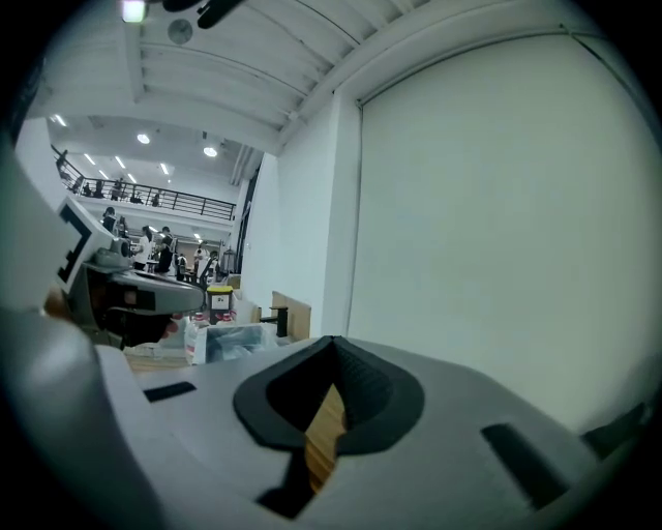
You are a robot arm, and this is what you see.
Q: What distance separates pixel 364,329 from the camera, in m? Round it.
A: Somewhere near 0.72 metres.
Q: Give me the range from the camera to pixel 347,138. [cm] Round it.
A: Roughly 87 centimetres from the viewpoint.
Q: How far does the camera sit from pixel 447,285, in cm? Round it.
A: Roughly 49 centimetres from the viewpoint.
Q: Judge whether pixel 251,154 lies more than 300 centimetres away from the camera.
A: yes
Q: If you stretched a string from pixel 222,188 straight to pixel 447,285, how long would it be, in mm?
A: The distance is about 8254 millimetres.
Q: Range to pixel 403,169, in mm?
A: Somewhere near 676 millimetres.
